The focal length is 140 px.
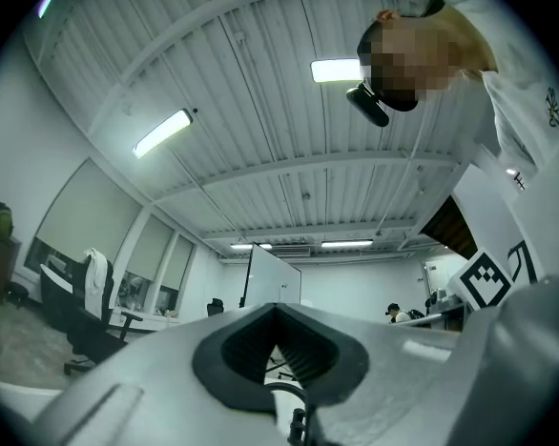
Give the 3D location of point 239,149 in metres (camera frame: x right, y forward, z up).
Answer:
(-0.509, 1.734, 0.975)

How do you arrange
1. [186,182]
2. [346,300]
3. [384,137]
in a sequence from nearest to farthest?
[384,137] < [186,182] < [346,300]

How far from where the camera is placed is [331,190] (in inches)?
88.71

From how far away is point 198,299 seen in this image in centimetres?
325.2

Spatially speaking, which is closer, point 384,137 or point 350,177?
point 384,137

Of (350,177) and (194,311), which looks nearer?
(350,177)

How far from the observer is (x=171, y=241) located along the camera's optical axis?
2873mm

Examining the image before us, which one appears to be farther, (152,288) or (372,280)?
(372,280)

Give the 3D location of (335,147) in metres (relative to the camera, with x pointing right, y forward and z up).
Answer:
(0.701, 1.639, 0.953)

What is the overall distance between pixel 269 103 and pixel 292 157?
729mm

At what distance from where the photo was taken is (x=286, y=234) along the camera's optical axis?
10.296ft

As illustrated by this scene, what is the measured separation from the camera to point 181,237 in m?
3.245

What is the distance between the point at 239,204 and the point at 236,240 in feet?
4.283

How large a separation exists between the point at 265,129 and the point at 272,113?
7.61 inches

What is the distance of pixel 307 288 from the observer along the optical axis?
3664mm

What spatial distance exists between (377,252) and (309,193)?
284.6 centimetres

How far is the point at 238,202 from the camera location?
2643 millimetres

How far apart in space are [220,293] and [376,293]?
175.96 inches

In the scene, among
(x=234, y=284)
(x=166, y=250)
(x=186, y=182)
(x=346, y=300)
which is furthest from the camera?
(x=234, y=284)

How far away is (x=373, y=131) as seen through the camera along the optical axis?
139.1 cm

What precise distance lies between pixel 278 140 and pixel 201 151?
1059 mm

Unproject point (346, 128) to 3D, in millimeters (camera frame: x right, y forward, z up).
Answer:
(775, 1416, 1095)

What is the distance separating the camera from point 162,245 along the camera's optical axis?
2.697 metres
